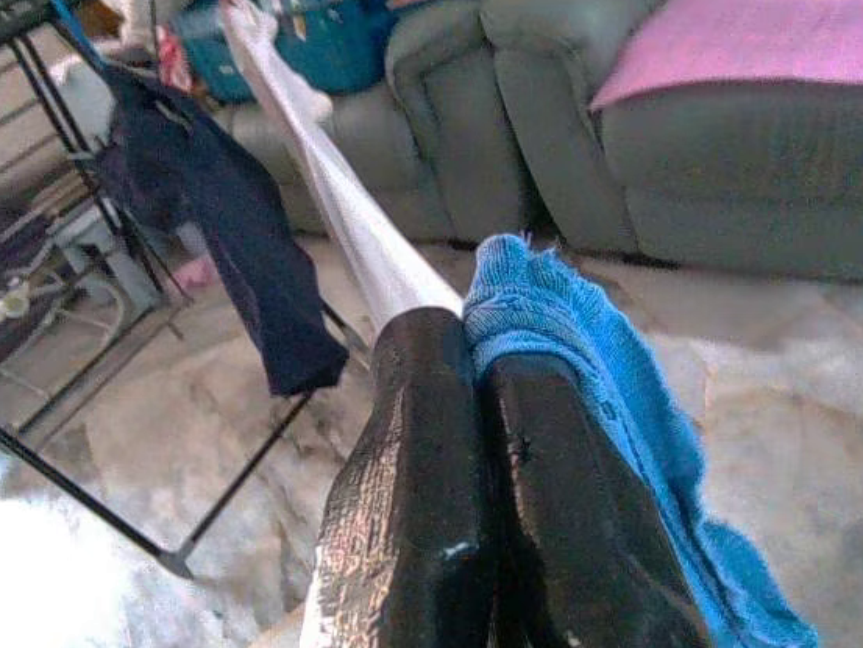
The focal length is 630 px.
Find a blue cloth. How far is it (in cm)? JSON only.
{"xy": [531, 303], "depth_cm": 9.5}
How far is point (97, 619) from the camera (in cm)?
108.3
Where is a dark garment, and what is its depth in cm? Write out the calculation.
Position in the image: (177, 153)
Endpoints: (123, 69), (337, 380)
Apparent span = √((337 − 123)² + (380 − 69)²) = 378 px
Physical span ≈ 37.3 cm
Distance = focal length × physical span / apparent span = 630 × 37.3 / 378 = 62.2 cm
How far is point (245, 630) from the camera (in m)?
0.973
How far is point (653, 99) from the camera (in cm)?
92.2
